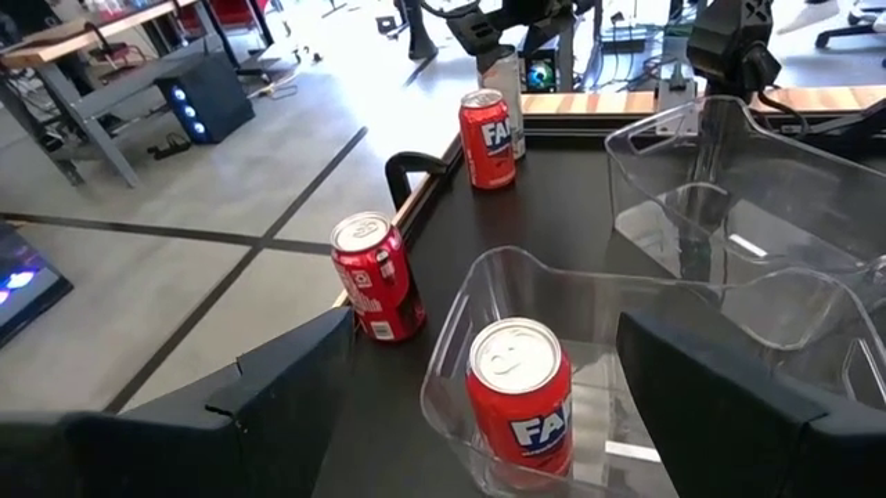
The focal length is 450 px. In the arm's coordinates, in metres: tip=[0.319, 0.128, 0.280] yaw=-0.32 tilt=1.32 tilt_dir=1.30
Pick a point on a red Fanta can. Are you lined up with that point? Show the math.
Red Fanta can: pixel (515, 396)
Where the gripper would land if it went straight down: below the image
Offset right in the image ≈ -0.001 m
Offset up in the image ≈ 0.079 m
Image right, in the arm's axes = (cos(yaw), sin(yaw)) = (cos(-0.32), sin(-0.32)) = (0.949, -0.315)
Image up, in the arm's axes = (-sin(yaw), cos(yaw)) = (0.315, 0.949)
Move = offset right · image right + offset up · image up = -0.001 · (0.949, -0.315) + 0.079 · (0.315, 0.949) = (0.024, 0.075) m
New position = tip + move = (0.319, 0.128) + (0.024, 0.075) = (0.343, 0.203) m
Length of the move = √(0.024² + 0.075²) = 0.079 m
Lined up (within 0.02 m)? 0.079 ≥ 0.02, so no
